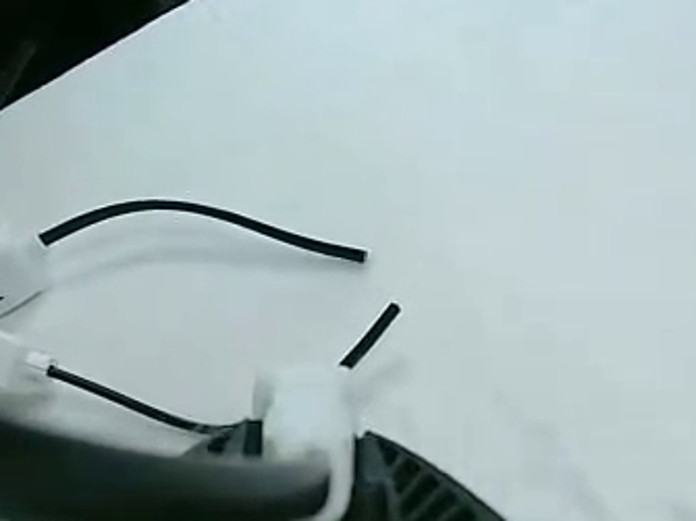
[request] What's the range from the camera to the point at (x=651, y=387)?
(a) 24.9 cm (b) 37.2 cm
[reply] (a)
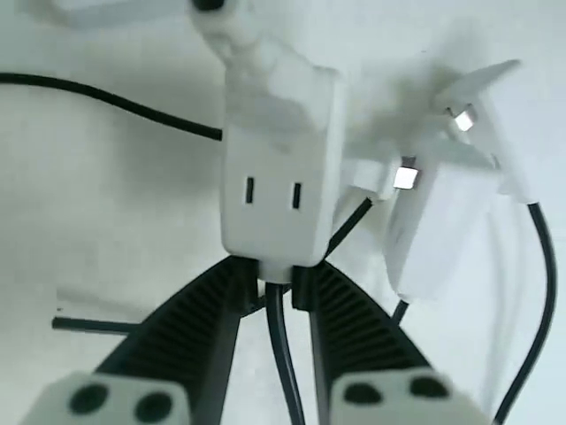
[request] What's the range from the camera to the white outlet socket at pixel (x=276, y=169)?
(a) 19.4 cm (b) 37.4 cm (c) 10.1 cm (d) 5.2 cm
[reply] (c)
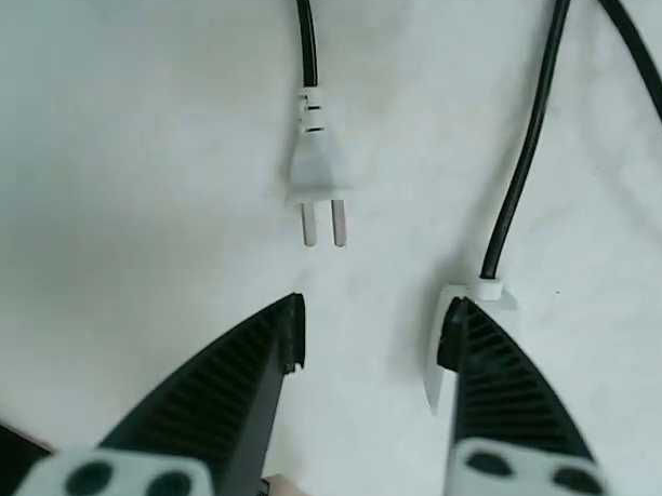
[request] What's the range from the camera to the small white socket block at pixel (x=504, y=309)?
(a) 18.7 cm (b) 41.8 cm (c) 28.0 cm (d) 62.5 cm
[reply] (a)
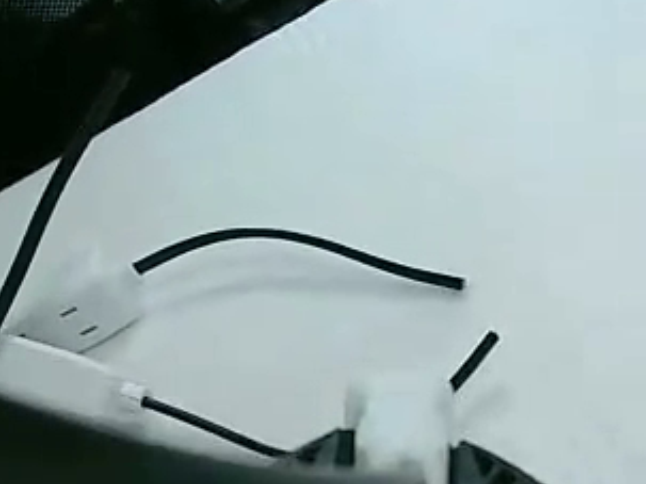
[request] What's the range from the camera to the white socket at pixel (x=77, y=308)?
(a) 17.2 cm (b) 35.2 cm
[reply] (b)
